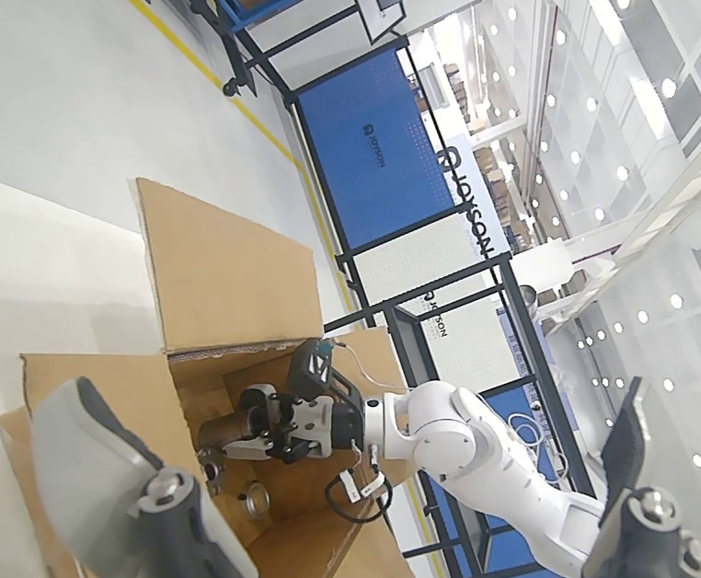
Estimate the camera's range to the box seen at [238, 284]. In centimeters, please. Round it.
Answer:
Depth: 42 cm.
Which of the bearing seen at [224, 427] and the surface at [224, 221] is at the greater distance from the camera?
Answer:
The farther one is the bearing seen at [224, 427].
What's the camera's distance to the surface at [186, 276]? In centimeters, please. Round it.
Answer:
About 35 cm.
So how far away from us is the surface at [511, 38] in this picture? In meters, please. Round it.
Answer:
About 5.27 m from the camera.
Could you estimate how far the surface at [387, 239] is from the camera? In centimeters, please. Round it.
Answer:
346 cm from the camera.
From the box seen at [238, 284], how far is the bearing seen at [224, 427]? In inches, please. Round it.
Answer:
It's about 8 in.
